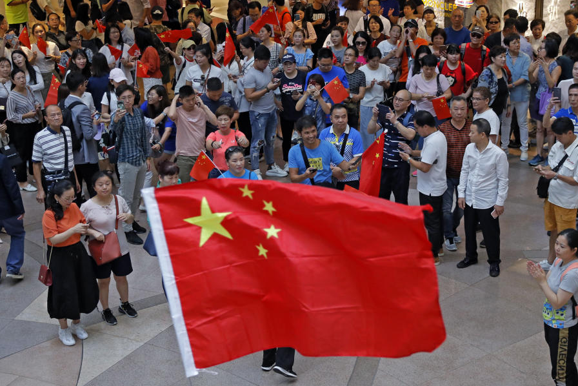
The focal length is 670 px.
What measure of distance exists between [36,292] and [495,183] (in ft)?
18.4

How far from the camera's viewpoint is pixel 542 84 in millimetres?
11447

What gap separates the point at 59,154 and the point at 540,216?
22.3ft

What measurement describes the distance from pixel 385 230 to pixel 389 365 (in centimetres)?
249

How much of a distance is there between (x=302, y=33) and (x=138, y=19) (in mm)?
4791

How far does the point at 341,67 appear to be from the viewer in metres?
11.2

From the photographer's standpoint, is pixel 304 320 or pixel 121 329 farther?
pixel 121 329

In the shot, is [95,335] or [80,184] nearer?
[95,335]

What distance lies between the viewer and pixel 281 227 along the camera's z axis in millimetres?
4488

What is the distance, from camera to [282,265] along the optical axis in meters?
4.48

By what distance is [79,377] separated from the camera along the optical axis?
6.32 m

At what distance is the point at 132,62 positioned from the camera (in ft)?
40.6

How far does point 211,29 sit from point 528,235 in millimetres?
8121

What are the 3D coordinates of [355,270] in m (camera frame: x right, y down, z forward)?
(0.44, 0.51, 4.41)

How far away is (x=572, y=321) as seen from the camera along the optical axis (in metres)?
5.20

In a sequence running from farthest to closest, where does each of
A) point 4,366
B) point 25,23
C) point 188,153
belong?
point 25,23 → point 188,153 → point 4,366

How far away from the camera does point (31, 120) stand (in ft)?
35.8

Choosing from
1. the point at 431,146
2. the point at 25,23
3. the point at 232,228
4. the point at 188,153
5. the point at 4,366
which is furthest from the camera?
the point at 25,23

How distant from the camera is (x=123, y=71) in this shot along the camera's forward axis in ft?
40.9

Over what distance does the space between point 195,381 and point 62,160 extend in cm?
410

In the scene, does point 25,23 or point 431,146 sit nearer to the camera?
point 431,146

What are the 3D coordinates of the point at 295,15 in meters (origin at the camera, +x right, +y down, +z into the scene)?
(0.14, -3.72, 14.08)

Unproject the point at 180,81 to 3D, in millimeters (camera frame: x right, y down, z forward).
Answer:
(-1936, -1994, 12035)
